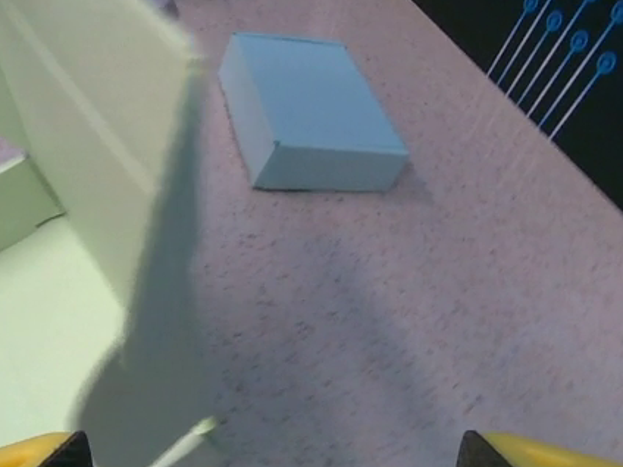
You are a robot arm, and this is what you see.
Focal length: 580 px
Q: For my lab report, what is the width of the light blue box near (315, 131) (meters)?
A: Maybe 0.119 meters.
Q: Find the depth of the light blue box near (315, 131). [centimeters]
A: It's 40.3 centimeters away.
